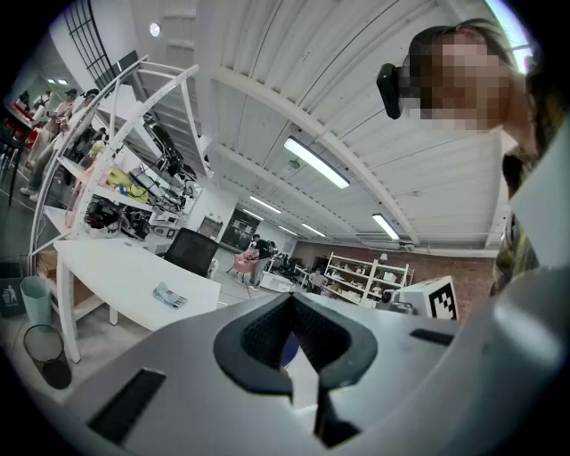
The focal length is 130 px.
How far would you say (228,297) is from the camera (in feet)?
7.538

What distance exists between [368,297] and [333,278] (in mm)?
1475

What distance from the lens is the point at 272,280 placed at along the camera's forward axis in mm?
3659

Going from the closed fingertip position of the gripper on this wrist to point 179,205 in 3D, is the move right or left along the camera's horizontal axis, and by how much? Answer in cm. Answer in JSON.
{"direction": "left", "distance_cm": 157.9}

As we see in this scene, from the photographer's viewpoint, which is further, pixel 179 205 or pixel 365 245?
pixel 365 245

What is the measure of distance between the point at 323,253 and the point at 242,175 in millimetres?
4232

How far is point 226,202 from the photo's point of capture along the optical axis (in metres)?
4.707

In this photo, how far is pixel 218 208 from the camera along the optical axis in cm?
460.5

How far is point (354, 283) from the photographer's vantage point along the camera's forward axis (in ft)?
12.613

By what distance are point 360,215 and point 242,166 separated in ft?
10.865

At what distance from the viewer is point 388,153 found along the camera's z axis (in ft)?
4.754

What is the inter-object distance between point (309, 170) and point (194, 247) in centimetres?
238.2

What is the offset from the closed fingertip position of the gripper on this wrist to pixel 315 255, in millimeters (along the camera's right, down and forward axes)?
(1201, 1251, 5501)

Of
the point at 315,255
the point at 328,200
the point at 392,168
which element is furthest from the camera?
the point at 315,255

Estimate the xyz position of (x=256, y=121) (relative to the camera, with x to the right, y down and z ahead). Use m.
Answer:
(-0.515, -1.695, 1.859)

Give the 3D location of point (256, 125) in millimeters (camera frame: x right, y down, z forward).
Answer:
(-530, -1684, 1935)

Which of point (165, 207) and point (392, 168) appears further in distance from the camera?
point (392, 168)

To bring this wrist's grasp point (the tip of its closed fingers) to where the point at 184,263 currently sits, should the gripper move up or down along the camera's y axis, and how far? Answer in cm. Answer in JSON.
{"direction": "down", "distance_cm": 34.1}

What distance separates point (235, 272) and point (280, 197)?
279.6cm

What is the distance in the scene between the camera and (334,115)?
4.409 feet

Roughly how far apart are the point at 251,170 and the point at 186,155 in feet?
5.524

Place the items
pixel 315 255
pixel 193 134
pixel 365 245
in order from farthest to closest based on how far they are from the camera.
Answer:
pixel 315 255 > pixel 365 245 > pixel 193 134

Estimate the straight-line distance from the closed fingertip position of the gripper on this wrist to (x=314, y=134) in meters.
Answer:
1.915

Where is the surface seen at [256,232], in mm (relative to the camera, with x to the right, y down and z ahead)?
(-1162, 268, 4891)

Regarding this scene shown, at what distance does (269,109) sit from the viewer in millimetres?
1579

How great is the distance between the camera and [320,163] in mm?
1797

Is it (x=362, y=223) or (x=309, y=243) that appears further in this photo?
(x=309, y=243)
